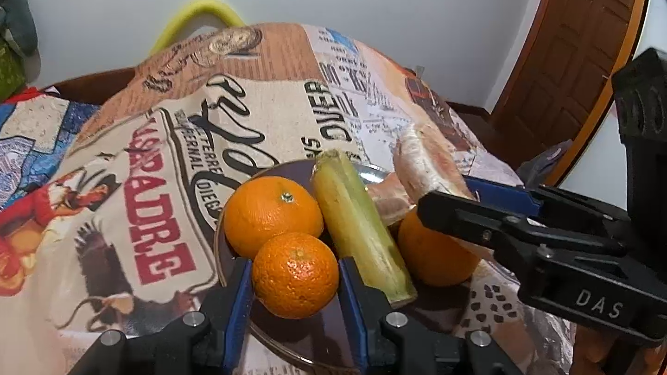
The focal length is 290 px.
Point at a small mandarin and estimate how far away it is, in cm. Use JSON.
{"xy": [296, 274], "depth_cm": 10.4}
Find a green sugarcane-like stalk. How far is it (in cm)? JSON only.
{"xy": [361, 228], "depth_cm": 16.7}
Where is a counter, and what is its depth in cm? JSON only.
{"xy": [65, 228], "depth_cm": 16.2}
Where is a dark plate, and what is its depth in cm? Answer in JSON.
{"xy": [324, 340], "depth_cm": 14.9}
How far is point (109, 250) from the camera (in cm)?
15.9
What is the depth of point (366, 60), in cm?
50.5
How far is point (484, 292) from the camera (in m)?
0.19
